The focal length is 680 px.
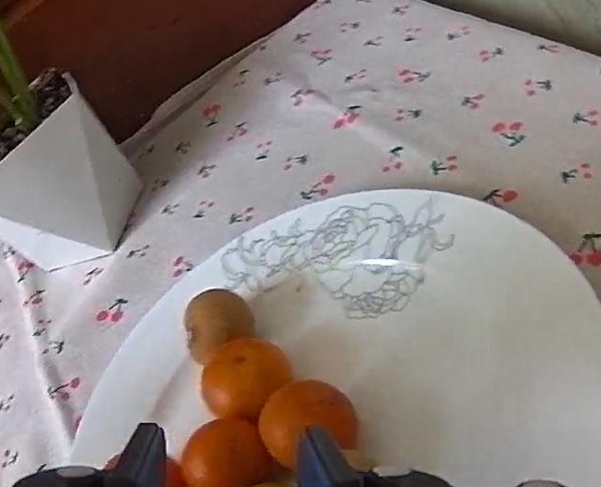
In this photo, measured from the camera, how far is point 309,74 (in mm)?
396

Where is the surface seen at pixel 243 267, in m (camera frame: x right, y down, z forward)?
(-0.024, 0.010, 0.287)

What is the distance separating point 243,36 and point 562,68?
22.7cm

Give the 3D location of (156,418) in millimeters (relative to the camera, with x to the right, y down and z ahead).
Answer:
(-56, 68, 260)

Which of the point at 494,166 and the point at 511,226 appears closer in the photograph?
the point at 511,226

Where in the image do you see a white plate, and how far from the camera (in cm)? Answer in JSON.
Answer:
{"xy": [512, 359], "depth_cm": 21.0}

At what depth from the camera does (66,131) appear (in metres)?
0.33

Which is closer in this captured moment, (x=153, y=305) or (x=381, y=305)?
(x=381, y=305)

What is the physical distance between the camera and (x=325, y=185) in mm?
324

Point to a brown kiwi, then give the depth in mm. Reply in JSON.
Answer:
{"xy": [221, 319], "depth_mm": 251}

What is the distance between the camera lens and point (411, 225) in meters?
0.26

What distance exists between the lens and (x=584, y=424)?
0.18 meters

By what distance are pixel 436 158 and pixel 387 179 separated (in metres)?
0.02

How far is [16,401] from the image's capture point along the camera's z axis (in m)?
0.31

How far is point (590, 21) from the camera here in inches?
13.17

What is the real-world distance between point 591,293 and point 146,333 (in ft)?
0.58

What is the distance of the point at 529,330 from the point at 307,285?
0.10 metres

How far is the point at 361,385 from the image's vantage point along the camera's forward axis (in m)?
0.23

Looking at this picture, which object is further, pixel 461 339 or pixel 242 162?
pixel 242 162
